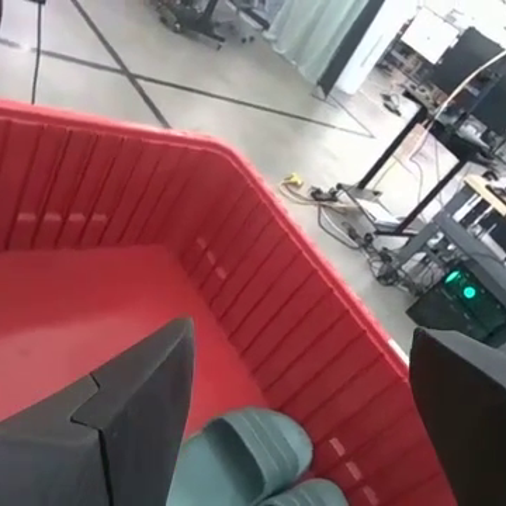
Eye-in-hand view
Find the gripper displacement, left-right and up-down in the camera view, that aligns it with the teal slides at (246, 453). Answer: About 23mm to the left and 313mm down.
How far must you still advance to be level with the teal slides at (246, 453)? Answer: I'd say 285mm.
